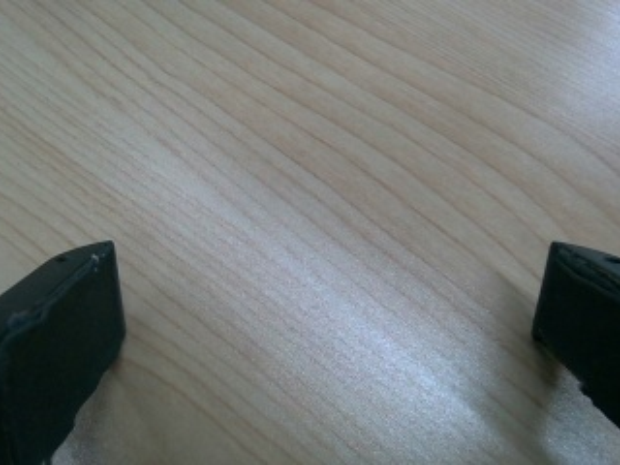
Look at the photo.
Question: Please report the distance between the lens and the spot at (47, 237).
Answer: About 10.5 cm

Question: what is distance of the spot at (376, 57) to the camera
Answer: About 13.7 cm

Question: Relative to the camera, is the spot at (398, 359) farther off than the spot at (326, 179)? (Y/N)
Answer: N

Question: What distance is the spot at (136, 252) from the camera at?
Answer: About 10.4 cm

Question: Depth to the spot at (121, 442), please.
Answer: About 8.5 cm

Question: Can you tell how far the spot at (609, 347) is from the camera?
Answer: About 7.0 cm

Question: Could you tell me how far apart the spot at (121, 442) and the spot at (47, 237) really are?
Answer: About 5.5 cm

